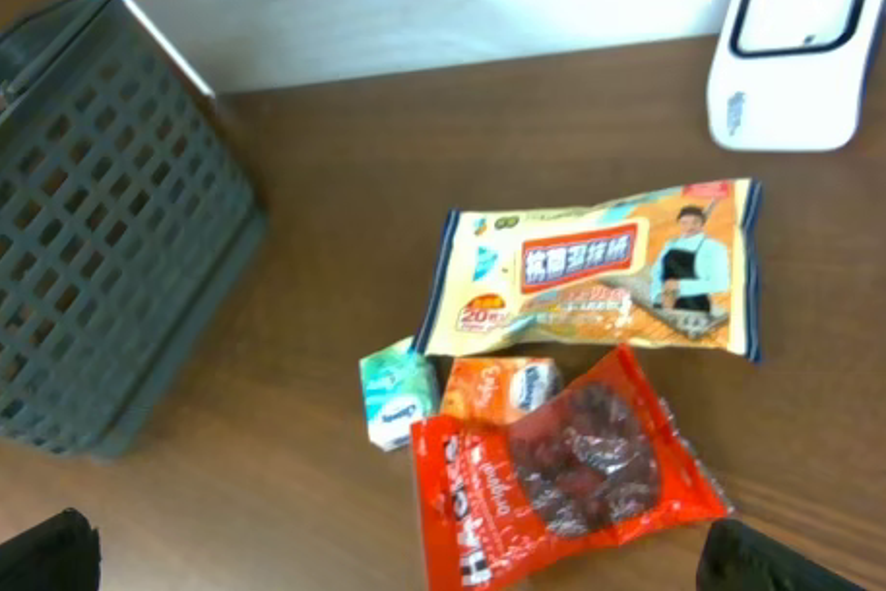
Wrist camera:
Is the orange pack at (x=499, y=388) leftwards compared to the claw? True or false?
false
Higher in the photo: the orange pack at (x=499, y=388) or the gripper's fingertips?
the orange pack at (x=499, y=388)
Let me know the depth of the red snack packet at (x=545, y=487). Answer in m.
0.346 m
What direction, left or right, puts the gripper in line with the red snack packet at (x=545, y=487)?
right
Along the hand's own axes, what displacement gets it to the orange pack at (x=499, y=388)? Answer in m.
right 0.066 m, down 0.142 m and forward 0.286 m
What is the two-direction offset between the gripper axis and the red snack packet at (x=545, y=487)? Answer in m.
right 0.081 m and down 0.157 m
